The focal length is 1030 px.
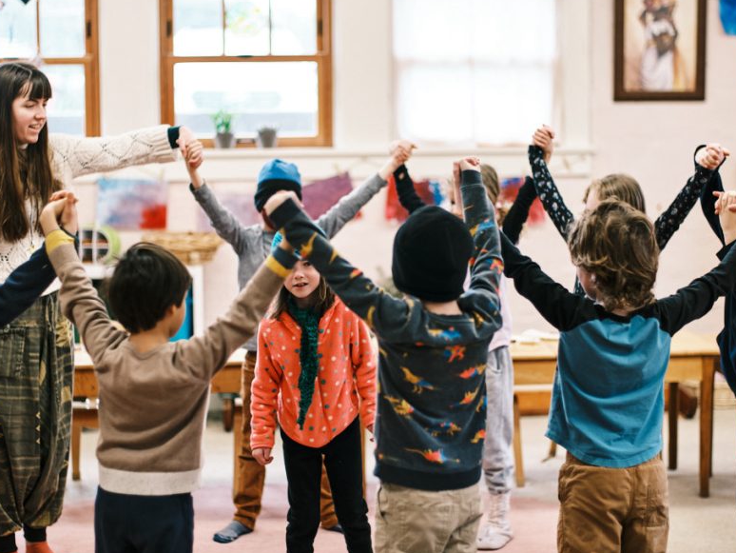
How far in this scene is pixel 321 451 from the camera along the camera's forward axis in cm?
273

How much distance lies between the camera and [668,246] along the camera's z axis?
6091mm

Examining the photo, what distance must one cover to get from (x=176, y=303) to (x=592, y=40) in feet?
15.0

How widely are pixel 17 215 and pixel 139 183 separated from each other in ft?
9.79

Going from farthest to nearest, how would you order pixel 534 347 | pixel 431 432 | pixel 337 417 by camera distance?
pixel 534 347
pixel 337 417
pixel 431 432

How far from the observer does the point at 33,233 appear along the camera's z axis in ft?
9.64

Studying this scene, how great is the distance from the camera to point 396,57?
5.93 m

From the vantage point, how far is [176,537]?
6.47ft

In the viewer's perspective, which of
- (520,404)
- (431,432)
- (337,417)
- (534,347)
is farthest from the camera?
(520,404)

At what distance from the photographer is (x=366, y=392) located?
2.77 meters

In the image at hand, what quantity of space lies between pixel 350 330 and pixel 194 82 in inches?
140

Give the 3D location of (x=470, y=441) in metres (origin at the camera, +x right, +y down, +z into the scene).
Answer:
(0.20, 0.33, 2.05)

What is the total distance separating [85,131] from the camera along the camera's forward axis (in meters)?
5.89

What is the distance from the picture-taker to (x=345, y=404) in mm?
2714

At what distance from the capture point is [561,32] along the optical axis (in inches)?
235

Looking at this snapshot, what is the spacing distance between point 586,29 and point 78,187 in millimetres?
3036

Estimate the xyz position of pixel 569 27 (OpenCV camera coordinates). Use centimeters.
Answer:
(116, -144, 593)

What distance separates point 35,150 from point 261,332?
0.85 meters

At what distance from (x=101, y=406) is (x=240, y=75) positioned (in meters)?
4.22

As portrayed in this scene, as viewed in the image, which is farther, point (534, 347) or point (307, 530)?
point (534, 347)

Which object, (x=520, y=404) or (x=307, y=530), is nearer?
(x=307, y=530)

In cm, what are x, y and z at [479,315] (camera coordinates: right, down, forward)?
(22, 8, 202)

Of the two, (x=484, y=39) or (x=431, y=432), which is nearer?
(x=431, y=432)
